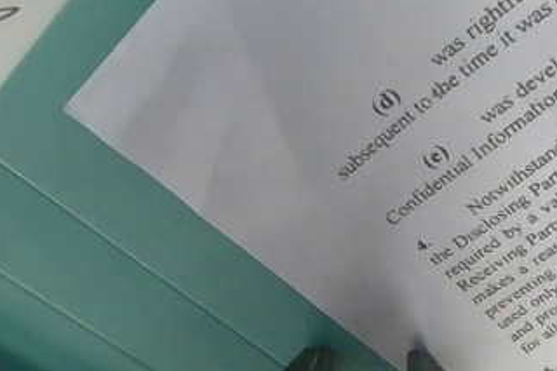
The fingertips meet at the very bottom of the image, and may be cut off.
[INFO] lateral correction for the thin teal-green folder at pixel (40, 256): left
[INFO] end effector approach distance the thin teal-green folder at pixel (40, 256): 0.5 cm
